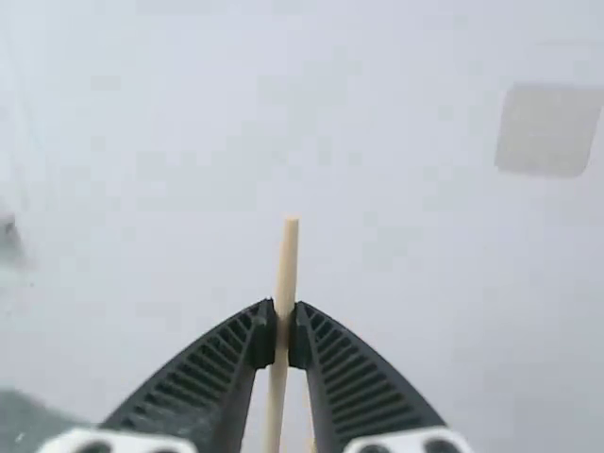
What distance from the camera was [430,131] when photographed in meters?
0.347

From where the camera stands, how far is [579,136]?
0.314 metres

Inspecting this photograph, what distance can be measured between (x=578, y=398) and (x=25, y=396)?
686 mm

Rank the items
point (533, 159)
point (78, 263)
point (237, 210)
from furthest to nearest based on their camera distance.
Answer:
point (78, 263)
point (237, 210)
point (533, 159)

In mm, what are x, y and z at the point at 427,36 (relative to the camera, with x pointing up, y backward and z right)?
(147, -327, 90)

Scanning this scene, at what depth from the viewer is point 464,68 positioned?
326mm

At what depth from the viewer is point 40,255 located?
1.771 feet

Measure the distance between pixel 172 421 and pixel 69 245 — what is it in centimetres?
51.5

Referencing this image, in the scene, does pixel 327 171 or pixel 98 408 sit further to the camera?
pixel 98 408

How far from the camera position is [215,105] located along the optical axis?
15.78 inches

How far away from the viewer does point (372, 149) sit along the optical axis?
36.6 cm

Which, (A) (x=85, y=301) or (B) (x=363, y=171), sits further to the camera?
(A) (x=85, y=301)

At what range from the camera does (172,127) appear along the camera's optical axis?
42.2cm

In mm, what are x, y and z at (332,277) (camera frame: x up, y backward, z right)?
(-48, -411, 21)

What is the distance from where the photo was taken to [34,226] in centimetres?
52.6

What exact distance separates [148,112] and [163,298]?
0.688ft

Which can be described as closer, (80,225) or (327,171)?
(327,171)

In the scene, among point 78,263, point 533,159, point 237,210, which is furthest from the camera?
point 78,263

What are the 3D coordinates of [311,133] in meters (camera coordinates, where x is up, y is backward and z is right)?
(0.084, -0.380, 0.001)

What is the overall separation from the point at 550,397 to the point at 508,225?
0.531 feet

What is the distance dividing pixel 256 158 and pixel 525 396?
328 mm

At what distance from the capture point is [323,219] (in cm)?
39.9

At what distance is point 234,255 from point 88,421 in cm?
34.7
